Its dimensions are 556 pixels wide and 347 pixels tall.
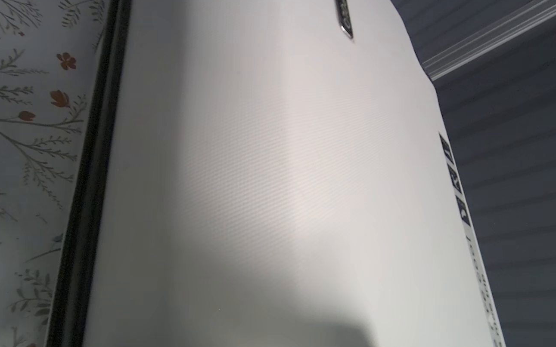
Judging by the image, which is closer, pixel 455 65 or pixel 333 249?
pixel 333 249

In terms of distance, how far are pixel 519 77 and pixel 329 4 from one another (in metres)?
0.731

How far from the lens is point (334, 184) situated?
10.8 cm

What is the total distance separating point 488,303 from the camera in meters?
0.221

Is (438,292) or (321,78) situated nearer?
(321,78)

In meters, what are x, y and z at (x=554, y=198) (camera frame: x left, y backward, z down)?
(-0.533, -0.640, 0.052)

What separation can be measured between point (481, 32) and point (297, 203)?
828 millimetres

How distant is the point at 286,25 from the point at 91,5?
11.63 inches

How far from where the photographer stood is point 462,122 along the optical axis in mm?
758

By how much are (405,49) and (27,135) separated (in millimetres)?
308

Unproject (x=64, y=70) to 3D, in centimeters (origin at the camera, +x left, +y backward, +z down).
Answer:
(20.0, -25.7, -9.0)

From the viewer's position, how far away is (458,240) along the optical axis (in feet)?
0.673

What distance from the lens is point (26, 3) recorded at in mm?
251

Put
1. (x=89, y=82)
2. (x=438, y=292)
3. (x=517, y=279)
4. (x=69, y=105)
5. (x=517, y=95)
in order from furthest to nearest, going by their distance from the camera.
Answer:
(x=517, y=95)
(x=517, y=279)
(x=89, y=82)
(x=69, y=105)
(x=438, y=292)

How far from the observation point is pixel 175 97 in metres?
0.092

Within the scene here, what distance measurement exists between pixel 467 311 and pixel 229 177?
0.578ft

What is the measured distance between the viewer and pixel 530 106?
68.5 cm

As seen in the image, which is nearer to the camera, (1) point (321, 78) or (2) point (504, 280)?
(1) point (321, 78)

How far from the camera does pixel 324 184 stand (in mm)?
103

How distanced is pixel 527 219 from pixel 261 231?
0.772 metres

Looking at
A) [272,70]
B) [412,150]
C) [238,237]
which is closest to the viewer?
[238,237]

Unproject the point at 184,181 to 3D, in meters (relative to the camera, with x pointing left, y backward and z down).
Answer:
(0.028, -0.083, 0.002)

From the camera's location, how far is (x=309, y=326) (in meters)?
0.082
